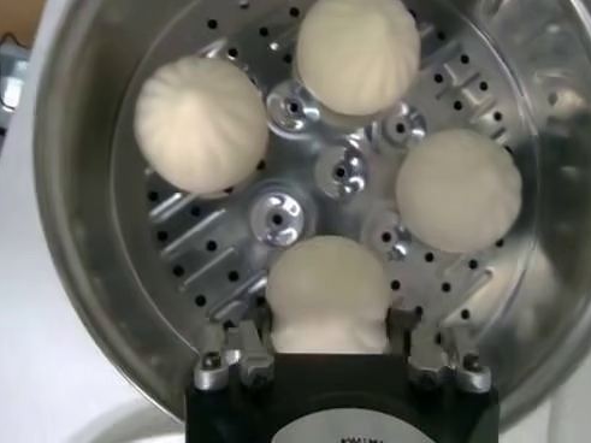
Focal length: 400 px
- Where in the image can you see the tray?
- (336, 169)
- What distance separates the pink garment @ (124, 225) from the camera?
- I can't tell, because I don't see any pink garment.
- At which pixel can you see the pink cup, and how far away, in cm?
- There isn't a pink cup in this view.
